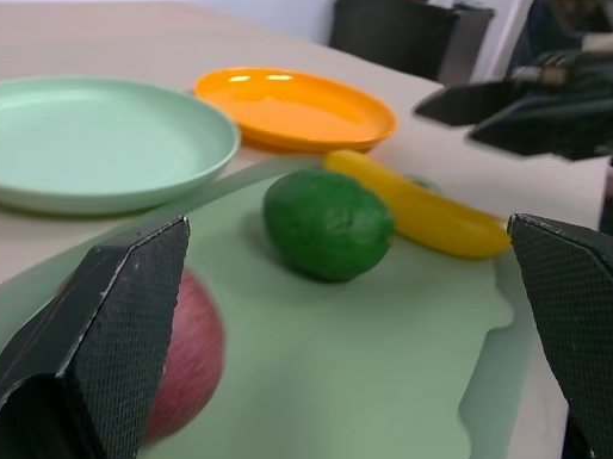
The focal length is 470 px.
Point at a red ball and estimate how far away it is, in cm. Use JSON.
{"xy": [194, 354], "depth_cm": 14.1}
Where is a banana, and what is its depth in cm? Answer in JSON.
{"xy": [439, 223], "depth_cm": 28.8}
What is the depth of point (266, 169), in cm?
35.5
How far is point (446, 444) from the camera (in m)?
0.175
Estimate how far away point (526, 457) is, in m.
0.178
